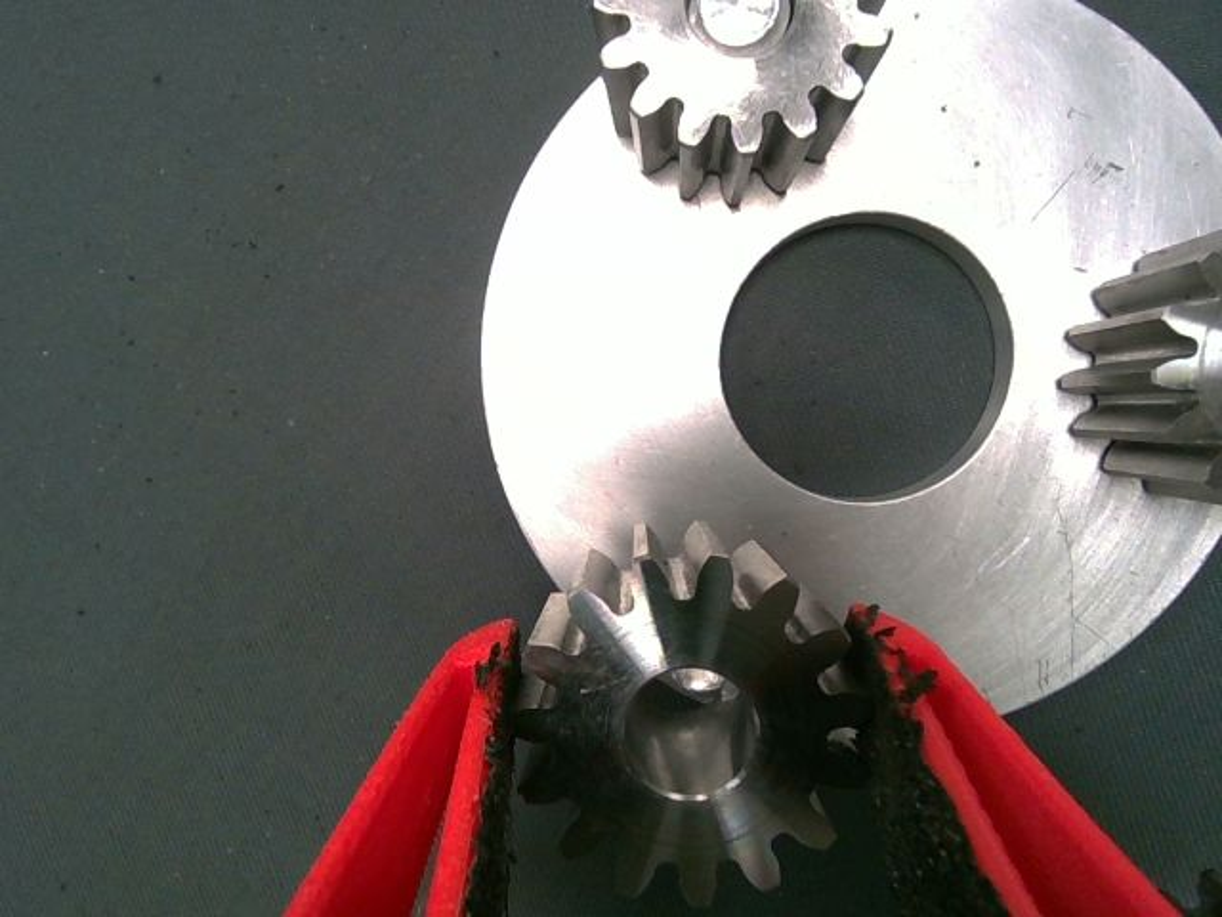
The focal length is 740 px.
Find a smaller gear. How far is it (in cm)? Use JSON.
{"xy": [676, 767], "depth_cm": 8.7}
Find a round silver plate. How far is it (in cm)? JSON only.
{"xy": [1072, 170], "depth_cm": 12.4}
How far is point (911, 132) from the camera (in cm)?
12.6
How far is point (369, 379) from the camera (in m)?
0.141
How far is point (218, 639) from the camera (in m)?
0.146
